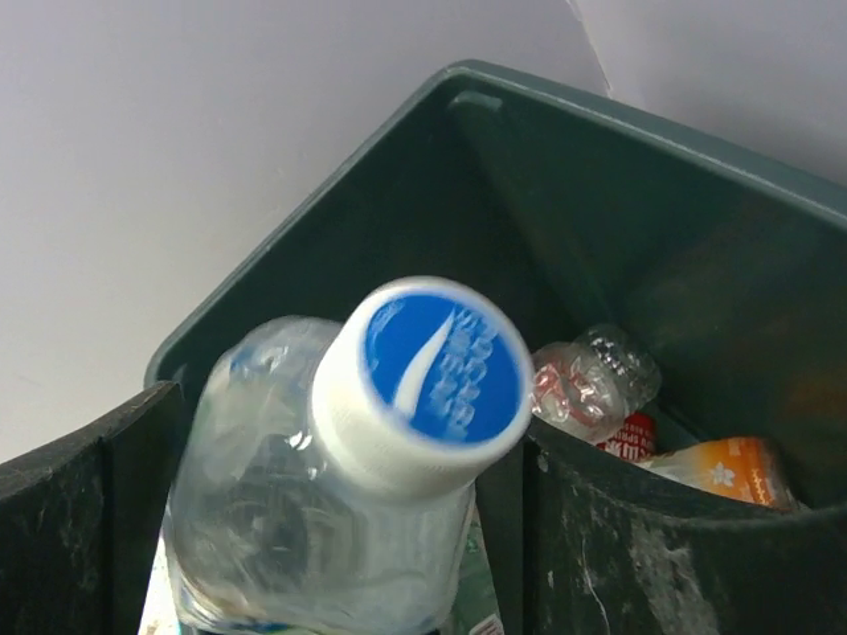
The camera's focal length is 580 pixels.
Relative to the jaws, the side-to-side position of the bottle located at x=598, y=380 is 172 mm right.
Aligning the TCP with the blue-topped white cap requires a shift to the right.
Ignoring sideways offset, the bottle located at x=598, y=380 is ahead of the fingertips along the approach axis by 123 mm.
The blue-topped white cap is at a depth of 83 mm.
